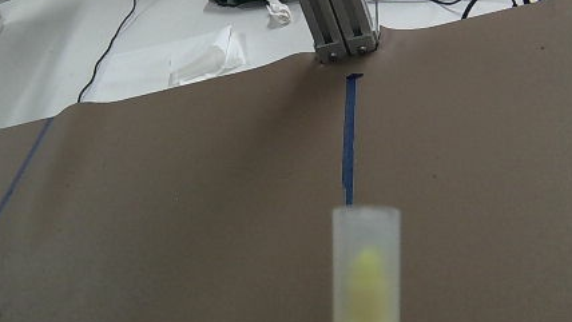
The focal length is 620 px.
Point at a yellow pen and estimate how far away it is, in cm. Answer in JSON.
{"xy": [365, 229], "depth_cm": 14.3}
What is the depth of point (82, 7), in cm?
130.7
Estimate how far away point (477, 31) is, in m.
0.626
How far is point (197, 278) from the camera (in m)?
0.508
